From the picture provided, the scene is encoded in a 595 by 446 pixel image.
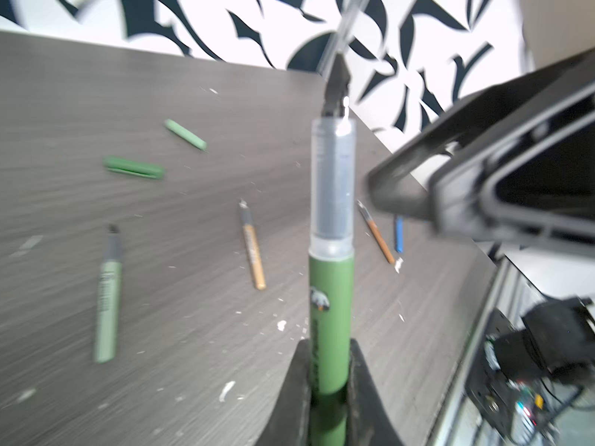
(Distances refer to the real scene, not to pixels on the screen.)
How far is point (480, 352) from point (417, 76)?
607mm

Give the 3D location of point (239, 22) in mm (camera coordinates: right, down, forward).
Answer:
(-128, -425, 568)

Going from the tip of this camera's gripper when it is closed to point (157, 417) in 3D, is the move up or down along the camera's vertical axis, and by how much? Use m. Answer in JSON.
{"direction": "down", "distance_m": 0.096}

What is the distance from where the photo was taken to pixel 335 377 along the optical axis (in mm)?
68

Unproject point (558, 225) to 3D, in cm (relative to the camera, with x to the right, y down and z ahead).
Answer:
(6.9, 0.1, 5.8)

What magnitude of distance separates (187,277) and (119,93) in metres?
0.297

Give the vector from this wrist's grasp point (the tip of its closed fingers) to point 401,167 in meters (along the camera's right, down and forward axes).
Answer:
(0.032, -0.068, 0.001)

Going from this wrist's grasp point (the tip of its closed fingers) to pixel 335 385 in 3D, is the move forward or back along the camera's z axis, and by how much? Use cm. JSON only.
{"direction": "back", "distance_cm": 2.7}

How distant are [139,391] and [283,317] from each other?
0.449ft

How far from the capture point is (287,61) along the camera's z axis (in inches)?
27.79

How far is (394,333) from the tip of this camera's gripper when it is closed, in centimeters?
29.2

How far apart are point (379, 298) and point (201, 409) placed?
0.249 meters

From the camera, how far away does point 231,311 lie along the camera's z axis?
0.281m

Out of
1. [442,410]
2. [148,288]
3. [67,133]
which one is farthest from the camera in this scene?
[67,133]

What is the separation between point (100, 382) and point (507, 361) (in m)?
0.487

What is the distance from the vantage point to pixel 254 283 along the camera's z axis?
0.307 metres

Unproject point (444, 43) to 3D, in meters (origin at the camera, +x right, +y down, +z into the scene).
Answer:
(0.355, -0.405, 0.548)

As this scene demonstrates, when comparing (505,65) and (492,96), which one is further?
(505,65)

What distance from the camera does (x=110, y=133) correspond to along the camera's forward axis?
0.352 m

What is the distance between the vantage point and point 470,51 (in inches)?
20.30

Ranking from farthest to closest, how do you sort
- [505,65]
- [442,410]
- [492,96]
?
[505,65], [442,410], [492,96]

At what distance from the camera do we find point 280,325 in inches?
11.44

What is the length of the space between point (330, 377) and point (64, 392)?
240 mm

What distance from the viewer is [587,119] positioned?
0.053 metres

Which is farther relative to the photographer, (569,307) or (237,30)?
(237,30)

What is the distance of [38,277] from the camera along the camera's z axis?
0.243 meters

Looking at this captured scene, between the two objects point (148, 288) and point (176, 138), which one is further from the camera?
point (176, 138)
